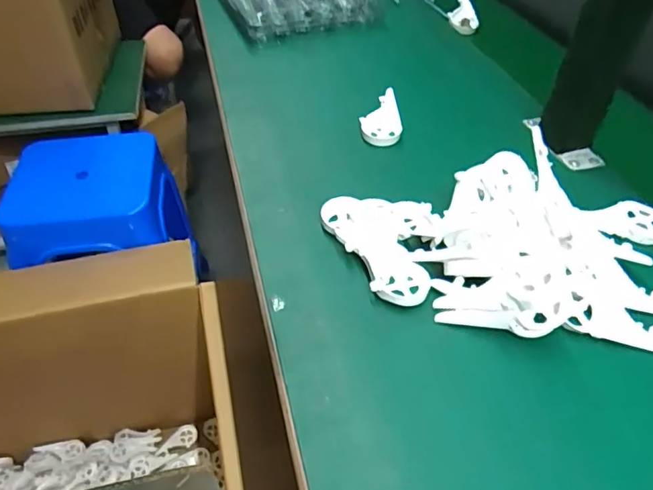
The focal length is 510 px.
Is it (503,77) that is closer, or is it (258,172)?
(258,172)

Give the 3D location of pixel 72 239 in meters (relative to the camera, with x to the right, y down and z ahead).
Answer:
(-0.483, -0.009, 0.943)

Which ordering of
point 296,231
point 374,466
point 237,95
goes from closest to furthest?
point 374,466 < point 296,231 < point 237,95

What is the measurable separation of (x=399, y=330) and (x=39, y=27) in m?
0.97

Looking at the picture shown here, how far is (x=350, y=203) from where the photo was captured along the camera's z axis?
50.3 cm

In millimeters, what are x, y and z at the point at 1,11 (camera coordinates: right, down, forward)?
(-626, -449, 942)

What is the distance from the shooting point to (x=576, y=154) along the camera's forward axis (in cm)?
58.8

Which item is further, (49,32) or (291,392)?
(49,32)

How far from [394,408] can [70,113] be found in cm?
102.3

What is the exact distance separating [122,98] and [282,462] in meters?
0.95

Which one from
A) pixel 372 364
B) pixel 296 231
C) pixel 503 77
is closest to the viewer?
pixel 372 364

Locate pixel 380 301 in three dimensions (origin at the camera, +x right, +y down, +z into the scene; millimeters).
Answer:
(44, 46, 428)

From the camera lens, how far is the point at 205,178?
1.45 meters

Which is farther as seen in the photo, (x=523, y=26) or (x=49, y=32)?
(x=49, y=32)

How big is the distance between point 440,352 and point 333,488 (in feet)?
0.44

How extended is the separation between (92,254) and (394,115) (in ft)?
2.13

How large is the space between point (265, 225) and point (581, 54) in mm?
367

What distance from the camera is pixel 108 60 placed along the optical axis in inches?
46.63

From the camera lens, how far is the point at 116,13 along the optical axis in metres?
1.27

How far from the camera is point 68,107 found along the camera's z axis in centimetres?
108.3

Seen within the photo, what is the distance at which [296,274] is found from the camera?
45.6 cm

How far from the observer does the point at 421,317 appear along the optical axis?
421 mm

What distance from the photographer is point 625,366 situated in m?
0.39
